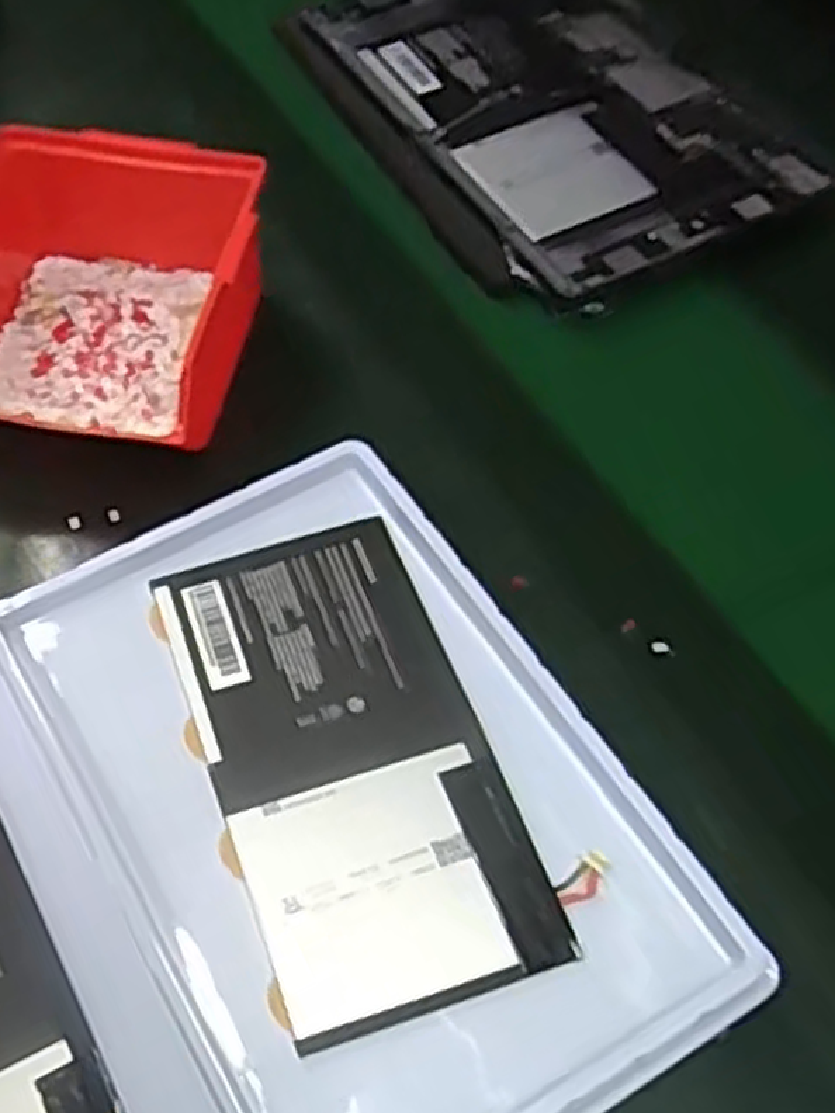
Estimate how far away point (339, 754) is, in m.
0.367
